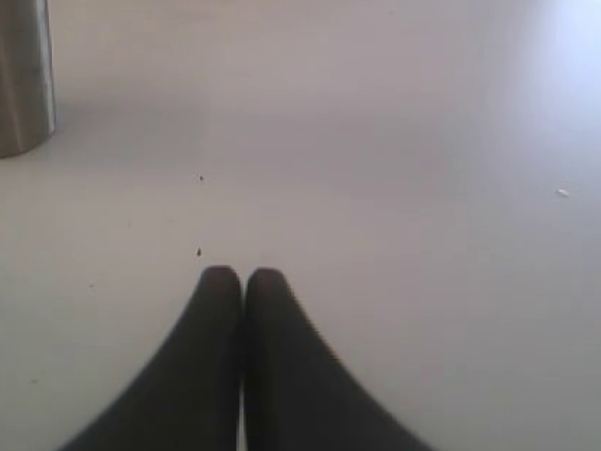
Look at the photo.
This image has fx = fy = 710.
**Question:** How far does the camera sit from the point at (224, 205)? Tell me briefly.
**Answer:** It's about 0.381 m away.

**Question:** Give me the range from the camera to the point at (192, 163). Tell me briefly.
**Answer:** 0.407 m, roughly.

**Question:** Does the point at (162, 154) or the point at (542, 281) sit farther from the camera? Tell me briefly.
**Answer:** The point at (162, 154) is further.

